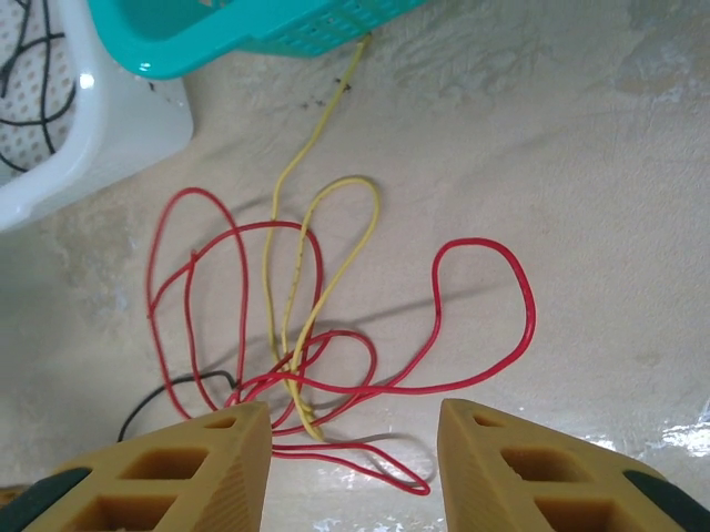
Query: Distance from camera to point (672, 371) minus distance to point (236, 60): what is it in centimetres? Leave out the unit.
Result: -7
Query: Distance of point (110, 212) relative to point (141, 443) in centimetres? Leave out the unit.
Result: 28
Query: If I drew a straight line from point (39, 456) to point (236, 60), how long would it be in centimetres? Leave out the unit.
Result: 36
